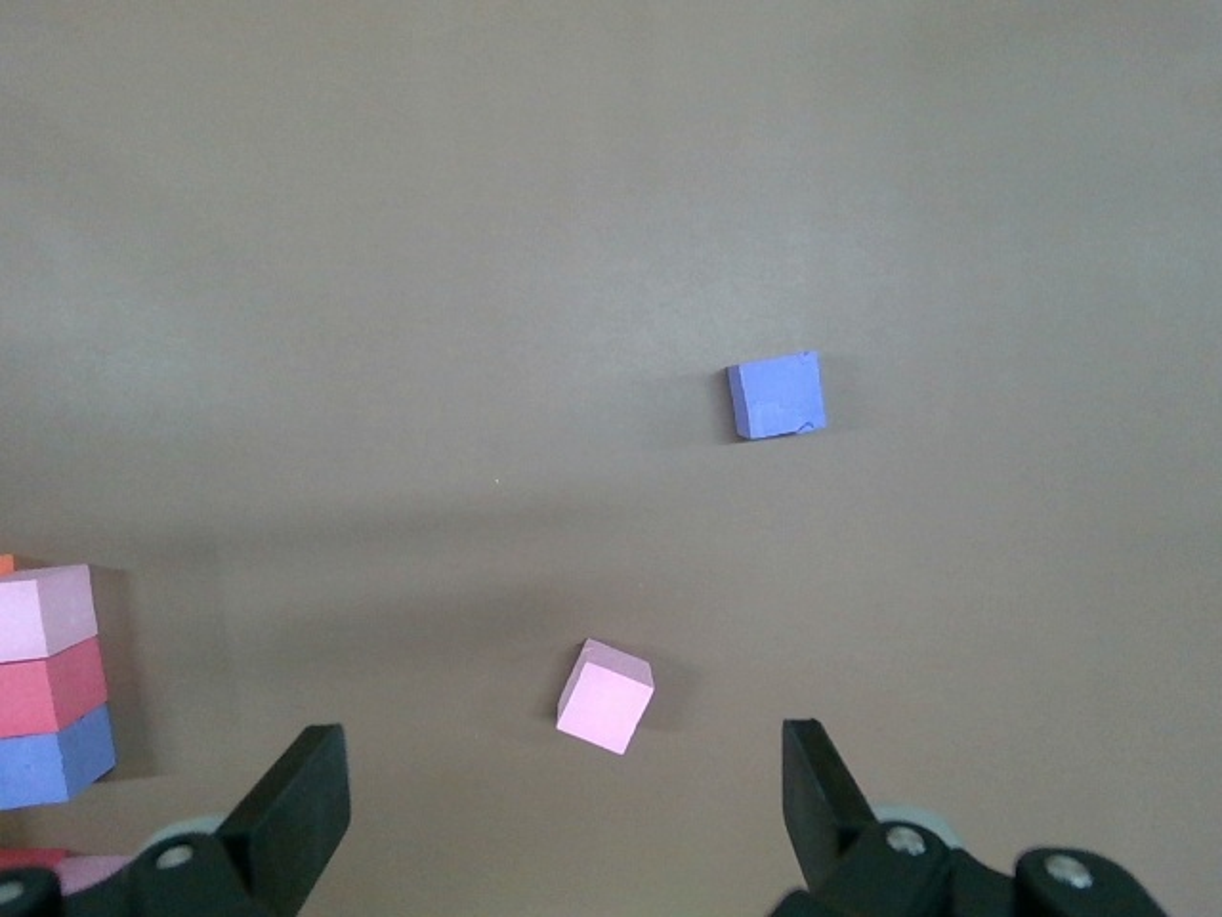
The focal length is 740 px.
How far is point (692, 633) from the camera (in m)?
0.644
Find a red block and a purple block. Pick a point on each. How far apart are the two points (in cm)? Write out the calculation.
Red block: pixel (52, 692), depth: about 57.7 cm
Purple block: pixel (778, 392), depth: about 56.7 cm
Offset across the image: about 61.5 cm
Depth offset = 57.7 - 56.7 = 1.0 cm
Total distance = sqrt(offset across the image^2 + depth offset^2) = sqrt(61.5^2 + 1.0^2) = 61.5 cm
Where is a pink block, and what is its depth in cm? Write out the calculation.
Pixel: (608, 688)
Opposite edges: (588, 740), (624, 653)
Span in pixels = sqrt((624 - 588)^2 + (740 - 653)^2) = 94 px
Actual span: about 7.5 cm
Distance = focal length * actual span / span in pixels = 740 * 7.5 / 94 = 59.0 cm
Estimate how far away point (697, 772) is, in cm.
65.6
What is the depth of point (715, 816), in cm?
66.0
